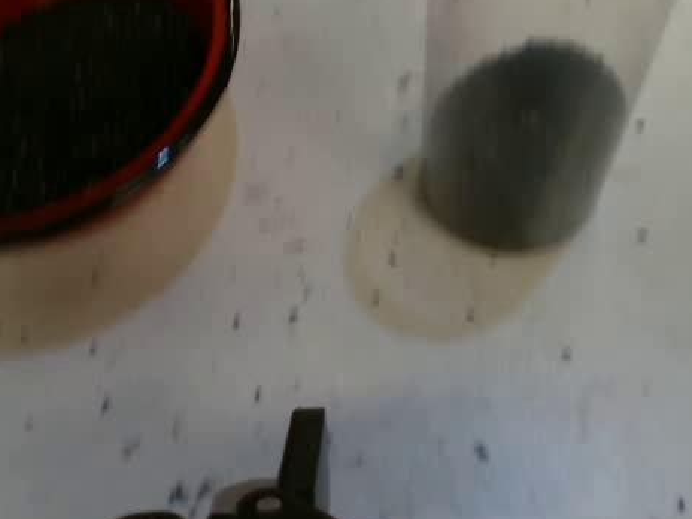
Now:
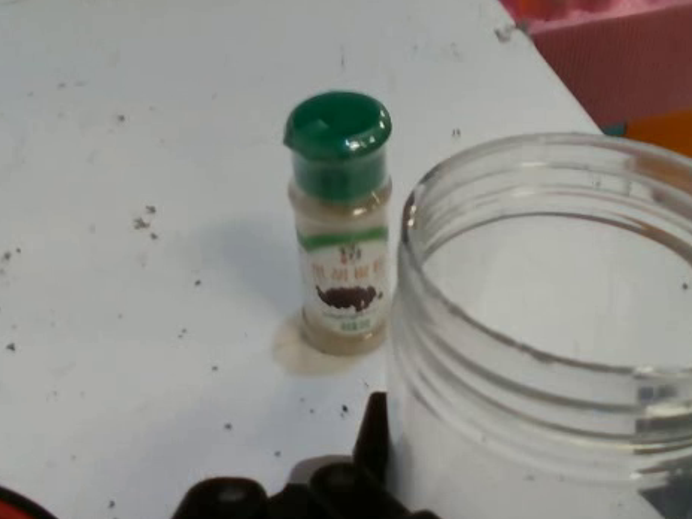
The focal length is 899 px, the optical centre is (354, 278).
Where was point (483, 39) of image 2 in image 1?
out of view
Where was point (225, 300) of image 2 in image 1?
out of view
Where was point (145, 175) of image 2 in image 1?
out of view
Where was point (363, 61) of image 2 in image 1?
out of view
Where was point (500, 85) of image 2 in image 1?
out of view
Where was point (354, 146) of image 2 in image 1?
out of view
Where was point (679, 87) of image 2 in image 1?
out of view
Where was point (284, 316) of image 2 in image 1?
out of view
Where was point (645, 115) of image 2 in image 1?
out of view
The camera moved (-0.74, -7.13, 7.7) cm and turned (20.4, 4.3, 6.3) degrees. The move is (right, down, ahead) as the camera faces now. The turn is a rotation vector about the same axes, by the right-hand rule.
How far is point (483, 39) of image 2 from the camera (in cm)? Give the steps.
Match in image 1: out of view, so can't triangulate
Depth by eye ≈ 52.8 cm
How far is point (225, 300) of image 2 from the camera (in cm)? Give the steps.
Match in image 1: out of view, so can't triangulate
Depth by eye ≈ 39.3 cm
